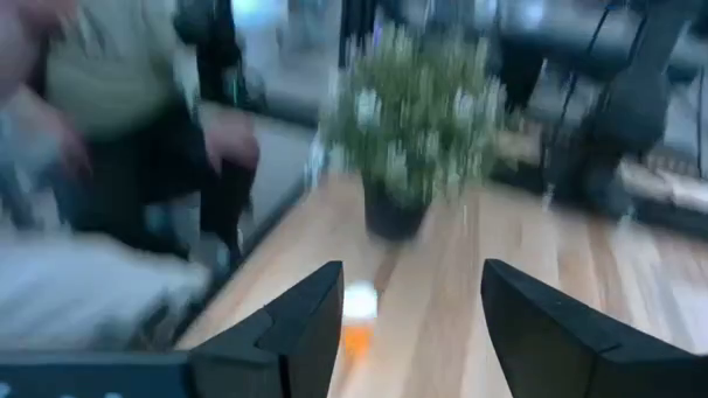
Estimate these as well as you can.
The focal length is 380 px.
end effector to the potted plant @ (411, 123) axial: 22.7 cm
